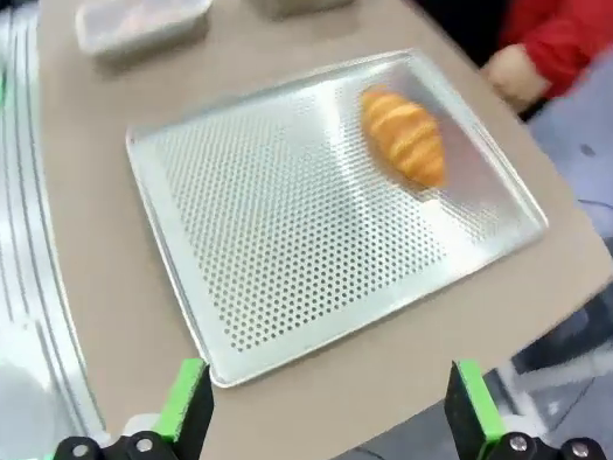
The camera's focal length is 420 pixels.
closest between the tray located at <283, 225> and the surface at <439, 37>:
The tray located at <283, 225>.
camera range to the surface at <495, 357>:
39 cm.
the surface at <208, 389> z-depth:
13 cm.
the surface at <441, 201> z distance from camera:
46 cm.
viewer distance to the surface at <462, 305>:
41 cm.
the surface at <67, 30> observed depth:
56 cm.
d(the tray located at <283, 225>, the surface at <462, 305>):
20 cm.
